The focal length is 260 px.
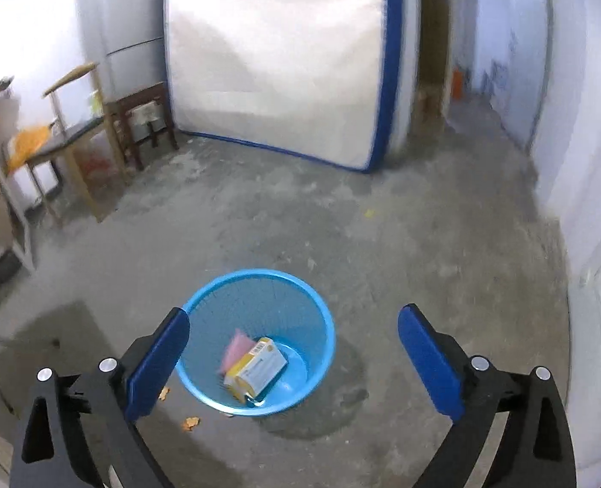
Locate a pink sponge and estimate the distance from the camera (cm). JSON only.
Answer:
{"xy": [235, 349], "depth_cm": 48.4}

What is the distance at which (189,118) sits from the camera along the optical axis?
148.8 cm

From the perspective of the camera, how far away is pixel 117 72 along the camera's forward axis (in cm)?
116.2

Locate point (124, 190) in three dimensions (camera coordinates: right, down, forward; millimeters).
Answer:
(-909, -275, 1124)

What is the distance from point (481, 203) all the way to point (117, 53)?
89.64 inches

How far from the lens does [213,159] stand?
1266mm

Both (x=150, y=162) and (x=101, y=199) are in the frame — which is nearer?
(x=101, y=199)

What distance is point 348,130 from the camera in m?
1.02

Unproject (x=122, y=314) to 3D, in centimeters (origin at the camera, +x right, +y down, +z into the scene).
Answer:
(-51.4, 21.0, 62.3)

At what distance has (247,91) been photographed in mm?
1147

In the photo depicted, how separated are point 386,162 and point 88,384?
1.31 m

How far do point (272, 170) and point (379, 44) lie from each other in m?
0.71

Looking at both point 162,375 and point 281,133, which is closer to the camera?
point 162,375

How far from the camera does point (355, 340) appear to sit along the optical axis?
57.2 cm

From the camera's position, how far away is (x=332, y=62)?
0.87 m

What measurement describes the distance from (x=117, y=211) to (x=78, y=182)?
247mm

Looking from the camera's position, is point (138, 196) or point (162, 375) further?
point (138, 196)

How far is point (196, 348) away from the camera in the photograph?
0.39 metres

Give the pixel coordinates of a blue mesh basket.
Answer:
(316, 301)

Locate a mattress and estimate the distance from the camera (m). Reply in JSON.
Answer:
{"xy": [278, 53], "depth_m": 0.951}
